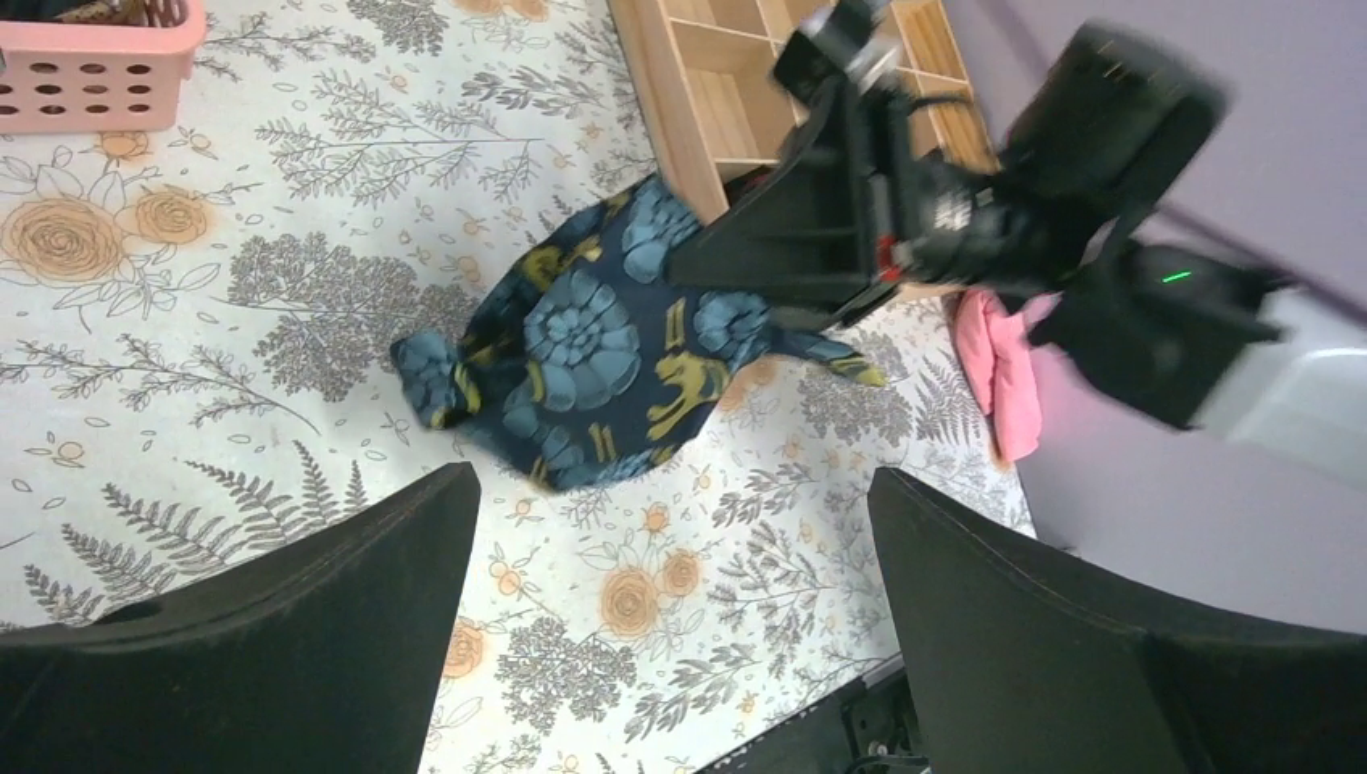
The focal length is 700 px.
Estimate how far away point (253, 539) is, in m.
0.31
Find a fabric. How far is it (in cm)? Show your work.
Location: (581, 379)
Edges: (580, 212), (672, 458)
Span in pixels = sqrt((672 - 580)**2 + (458 - 212)**2) = 263 px
Physical span ~ 11.0 cm
Distance = focal length * physical span / span in pixels = 700 * 11.0 / 263 = 29.3 cm
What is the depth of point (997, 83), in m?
0.78
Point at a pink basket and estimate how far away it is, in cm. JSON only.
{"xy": [92, 76], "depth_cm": 27.5}
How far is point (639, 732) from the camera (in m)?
0.40
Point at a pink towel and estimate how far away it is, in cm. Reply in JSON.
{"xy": [988, 331], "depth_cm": 69.1}
